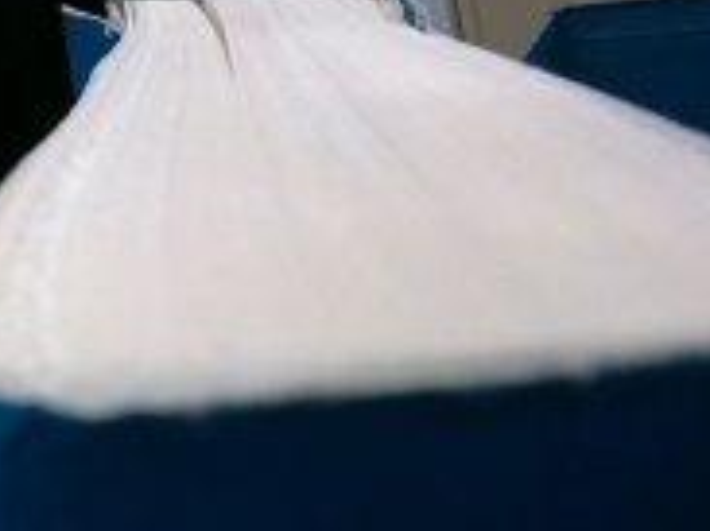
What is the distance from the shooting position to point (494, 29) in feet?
5.034

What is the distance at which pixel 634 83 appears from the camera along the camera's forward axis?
1.016 feet

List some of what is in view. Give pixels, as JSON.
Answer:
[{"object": "page block", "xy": [389, 187]}]

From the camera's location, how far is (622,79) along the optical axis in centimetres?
31.0

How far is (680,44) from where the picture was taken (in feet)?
0.975

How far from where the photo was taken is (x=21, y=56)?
1.480 m

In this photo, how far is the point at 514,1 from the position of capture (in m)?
1.494
